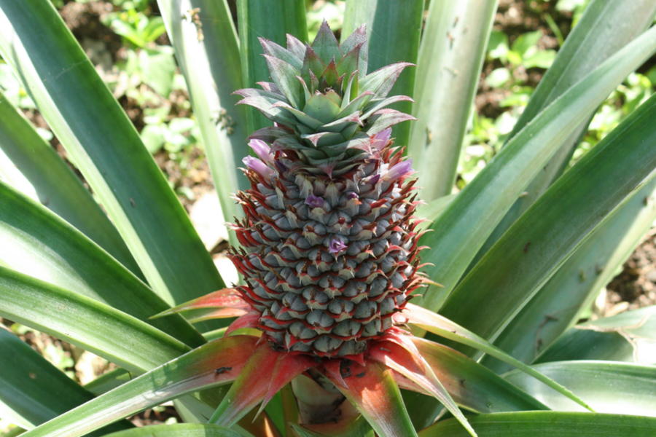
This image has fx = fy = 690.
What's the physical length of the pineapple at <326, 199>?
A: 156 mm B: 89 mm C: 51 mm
A: 156 mm
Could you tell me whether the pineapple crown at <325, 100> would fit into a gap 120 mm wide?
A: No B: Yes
B: Yes
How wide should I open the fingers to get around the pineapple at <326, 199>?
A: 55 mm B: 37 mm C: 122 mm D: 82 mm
D: 82 mm
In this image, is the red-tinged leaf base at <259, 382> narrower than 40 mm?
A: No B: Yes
B: Yes
